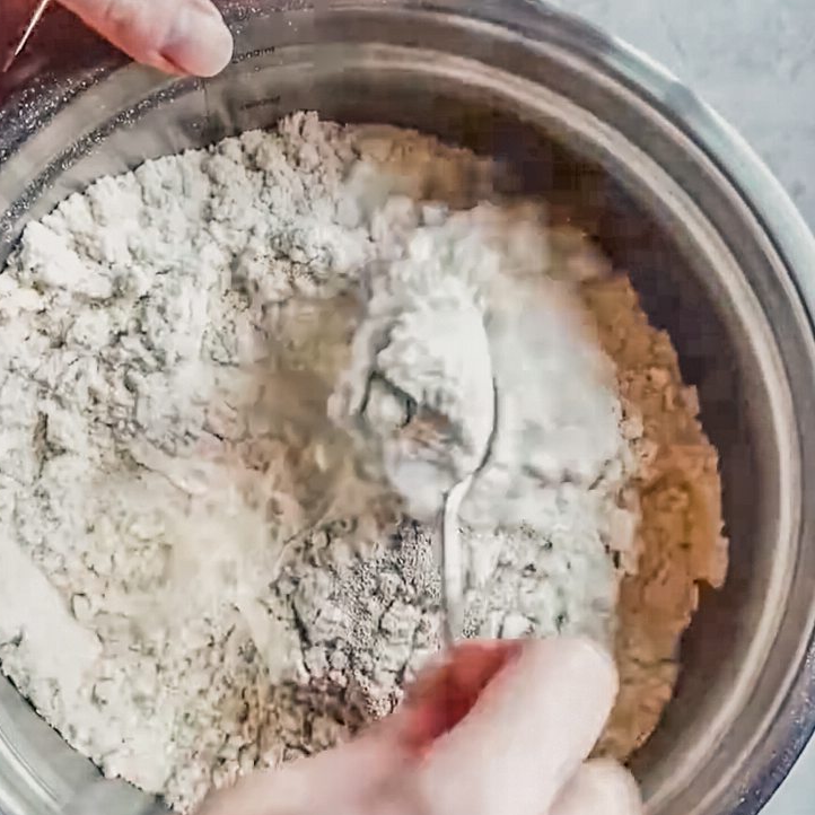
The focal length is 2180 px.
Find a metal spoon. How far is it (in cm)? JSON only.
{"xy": [456, 542], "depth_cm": 53.2}
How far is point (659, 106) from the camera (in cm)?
50.4
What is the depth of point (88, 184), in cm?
53.9
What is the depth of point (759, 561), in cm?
52.1
